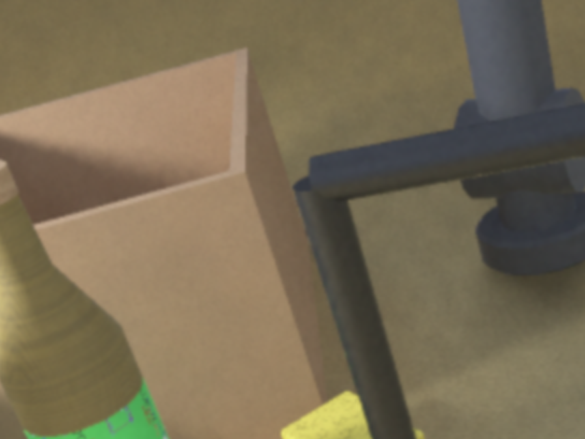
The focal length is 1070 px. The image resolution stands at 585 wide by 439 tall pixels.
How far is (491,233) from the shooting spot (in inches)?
39.30

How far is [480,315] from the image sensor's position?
932mm

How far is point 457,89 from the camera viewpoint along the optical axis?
157.5cm

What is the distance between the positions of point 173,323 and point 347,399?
139 mm

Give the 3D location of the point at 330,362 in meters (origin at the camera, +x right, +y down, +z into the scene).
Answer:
(0.032, 0.125, 0.934)

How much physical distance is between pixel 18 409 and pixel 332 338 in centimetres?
38.6

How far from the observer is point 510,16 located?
91.4cm

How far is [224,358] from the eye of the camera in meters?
0.808

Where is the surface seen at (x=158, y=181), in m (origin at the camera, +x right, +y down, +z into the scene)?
(-0.140, -0.038, 1.166)

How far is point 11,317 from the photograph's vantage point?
24.59 inches

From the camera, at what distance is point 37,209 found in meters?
1.174

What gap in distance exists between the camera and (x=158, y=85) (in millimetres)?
1130

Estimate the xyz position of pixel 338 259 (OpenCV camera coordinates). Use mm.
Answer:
(23, 20, 535)

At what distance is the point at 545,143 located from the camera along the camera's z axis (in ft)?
1.602
